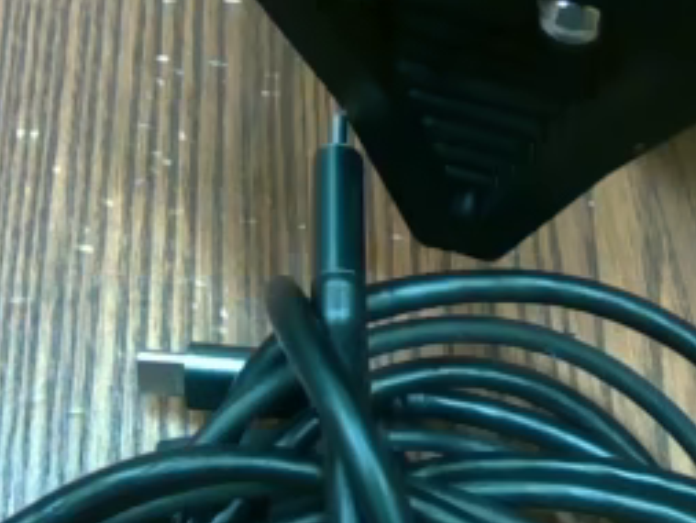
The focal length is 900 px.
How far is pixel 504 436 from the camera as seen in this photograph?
0.448 ft

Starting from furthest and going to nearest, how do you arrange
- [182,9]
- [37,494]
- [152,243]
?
[182,9] > [152,243] > [37,494]

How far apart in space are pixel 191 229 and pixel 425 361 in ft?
0.168

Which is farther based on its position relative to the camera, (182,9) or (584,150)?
(182,9)

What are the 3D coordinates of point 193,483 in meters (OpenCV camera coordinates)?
(-0.020, 0.029, 0.119)

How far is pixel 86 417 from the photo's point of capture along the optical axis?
14.6 centimetres

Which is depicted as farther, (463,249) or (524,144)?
(463,249)

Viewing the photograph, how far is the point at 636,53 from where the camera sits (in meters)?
0.088

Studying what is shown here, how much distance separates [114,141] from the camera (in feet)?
0.551

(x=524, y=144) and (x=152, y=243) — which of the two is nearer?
(x=524, y=144)

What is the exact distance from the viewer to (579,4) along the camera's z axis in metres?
0.085

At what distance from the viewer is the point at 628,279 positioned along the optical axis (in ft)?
0.563

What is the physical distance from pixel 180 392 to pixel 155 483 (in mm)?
32

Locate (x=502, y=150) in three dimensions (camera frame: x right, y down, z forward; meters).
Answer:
(0.020, -0.014, 0.116)

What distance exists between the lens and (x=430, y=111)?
0.113m

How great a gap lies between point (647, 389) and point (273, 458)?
2.68 inches

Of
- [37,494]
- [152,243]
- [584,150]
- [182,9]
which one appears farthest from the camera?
[182,9]

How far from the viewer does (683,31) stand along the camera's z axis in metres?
0.083

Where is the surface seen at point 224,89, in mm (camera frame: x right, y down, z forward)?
(-23, -32, 176)

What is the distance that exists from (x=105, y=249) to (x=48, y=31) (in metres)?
0.046

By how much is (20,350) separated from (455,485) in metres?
0.074

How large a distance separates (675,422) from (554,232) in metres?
0.045

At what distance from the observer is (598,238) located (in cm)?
17.5
